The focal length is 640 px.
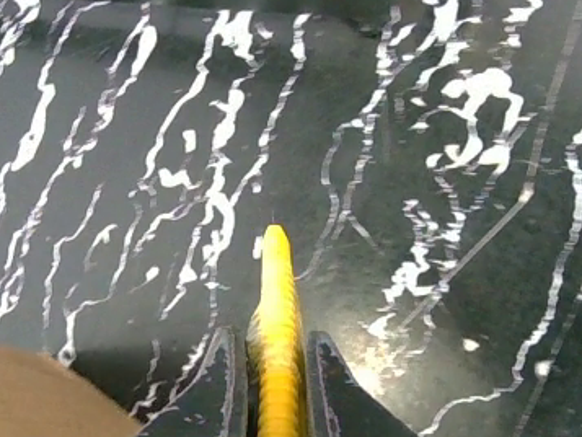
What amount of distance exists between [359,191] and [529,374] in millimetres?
100

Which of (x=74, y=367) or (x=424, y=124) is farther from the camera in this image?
(x=74, y=367)

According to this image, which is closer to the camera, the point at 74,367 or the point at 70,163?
the point at 74,367

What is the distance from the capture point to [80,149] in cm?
35.2

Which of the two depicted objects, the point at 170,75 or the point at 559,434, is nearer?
the point at 559,434

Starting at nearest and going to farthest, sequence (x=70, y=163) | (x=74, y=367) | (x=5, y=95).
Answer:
(x=74, y=367) → (x=70, y=163) → (x=5, y=95)

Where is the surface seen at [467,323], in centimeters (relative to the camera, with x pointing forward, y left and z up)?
(24.2, -6.7, -4.0)

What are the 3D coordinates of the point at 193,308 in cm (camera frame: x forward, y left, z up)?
(29.8, 4.6, -4.3)

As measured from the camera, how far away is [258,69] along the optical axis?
31.1 cm

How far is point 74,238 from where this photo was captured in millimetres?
340

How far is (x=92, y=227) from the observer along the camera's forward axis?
336 millimetres

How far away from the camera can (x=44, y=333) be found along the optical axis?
1.100ft

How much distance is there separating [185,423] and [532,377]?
0.175 m

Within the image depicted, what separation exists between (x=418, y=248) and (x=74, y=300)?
0.183 metres

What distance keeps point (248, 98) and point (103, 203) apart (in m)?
0.096

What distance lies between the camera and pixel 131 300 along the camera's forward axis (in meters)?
0.314

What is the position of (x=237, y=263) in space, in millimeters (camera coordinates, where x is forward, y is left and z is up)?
(293, 25, -21)

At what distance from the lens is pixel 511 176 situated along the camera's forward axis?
0.813 ft

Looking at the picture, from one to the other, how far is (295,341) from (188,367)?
16.8 cm

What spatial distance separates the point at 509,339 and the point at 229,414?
0.169 m

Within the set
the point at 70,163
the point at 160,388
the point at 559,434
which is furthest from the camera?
the point at 70,163

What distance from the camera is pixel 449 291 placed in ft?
0.815

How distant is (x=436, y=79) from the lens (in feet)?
0.886
